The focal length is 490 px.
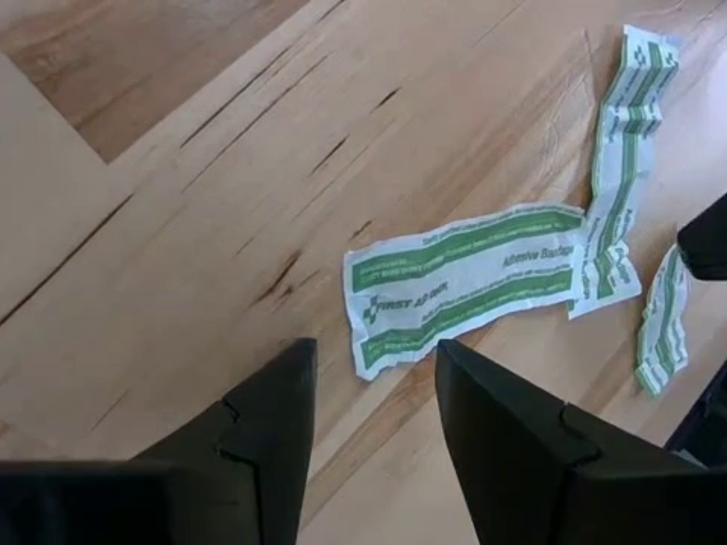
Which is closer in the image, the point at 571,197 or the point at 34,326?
the point at 34,326

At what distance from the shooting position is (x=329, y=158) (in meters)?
0.088

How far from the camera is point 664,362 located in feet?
0.733

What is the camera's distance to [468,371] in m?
0.085

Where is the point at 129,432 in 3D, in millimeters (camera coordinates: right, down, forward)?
(-43, 29, 86)

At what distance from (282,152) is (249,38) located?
0.018m

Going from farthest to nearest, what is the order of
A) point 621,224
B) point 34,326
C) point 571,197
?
1. point 621,224
2. point 571,197
3. point 34,326

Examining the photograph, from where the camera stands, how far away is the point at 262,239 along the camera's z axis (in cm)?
8.7

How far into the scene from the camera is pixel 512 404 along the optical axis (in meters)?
0.073

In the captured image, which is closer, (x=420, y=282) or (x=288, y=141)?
(x=288, y=141)

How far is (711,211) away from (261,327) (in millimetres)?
122

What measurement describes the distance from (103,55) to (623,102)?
126mm

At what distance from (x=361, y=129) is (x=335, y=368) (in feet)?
0.169

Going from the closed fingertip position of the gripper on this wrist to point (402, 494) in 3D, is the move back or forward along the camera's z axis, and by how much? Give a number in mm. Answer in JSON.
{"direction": "forward", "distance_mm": 34}

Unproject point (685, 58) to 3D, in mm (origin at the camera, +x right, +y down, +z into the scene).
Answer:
(89, -60, 143)

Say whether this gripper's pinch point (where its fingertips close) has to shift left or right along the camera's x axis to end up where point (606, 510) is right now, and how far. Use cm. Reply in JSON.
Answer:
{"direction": "right", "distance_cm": 2.3}

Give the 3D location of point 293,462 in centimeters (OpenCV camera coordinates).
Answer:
(-1.2, 3.3, 8.4)

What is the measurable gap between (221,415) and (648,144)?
0.144 metres

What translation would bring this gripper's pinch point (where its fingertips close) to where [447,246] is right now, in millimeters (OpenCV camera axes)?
(17, -26, 4)

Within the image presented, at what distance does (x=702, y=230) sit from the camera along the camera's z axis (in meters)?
0.135

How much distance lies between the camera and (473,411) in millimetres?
82

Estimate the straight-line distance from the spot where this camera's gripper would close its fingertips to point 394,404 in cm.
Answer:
2.2

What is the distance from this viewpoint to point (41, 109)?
61mm

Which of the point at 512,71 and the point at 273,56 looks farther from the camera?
the point at 512,71

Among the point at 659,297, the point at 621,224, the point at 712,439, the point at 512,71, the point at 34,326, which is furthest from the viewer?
the point at 712,439

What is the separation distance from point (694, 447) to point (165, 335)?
0.317 metres

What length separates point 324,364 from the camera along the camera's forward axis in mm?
107
